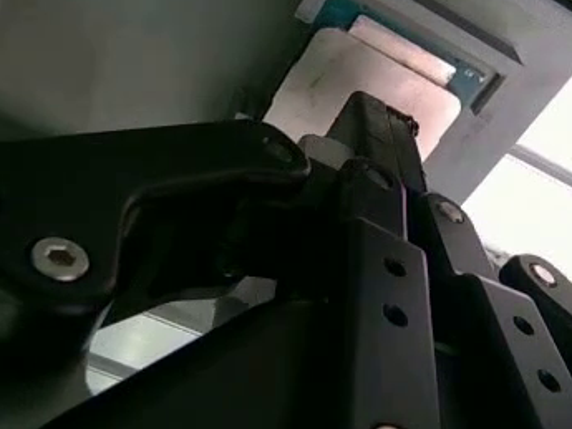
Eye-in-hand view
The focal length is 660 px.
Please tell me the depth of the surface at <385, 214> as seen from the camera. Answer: Depth: 112 millimeters.
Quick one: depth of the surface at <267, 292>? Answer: It's 116 millimeters away.
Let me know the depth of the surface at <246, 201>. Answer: Roughly 107 millimeters from the viewpoint.
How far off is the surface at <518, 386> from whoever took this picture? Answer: The depth is 82 millimeters.
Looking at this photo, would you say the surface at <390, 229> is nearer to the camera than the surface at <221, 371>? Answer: no
